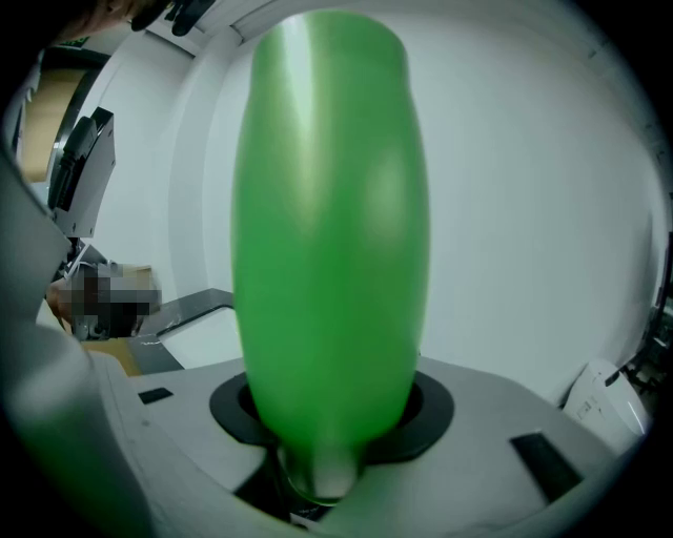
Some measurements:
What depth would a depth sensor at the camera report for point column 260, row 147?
approx. 0.039 m

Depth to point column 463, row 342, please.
approx. 0.429 m

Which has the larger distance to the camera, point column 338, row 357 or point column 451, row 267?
point column 451, row 267

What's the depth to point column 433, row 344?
approx. 0.464 m

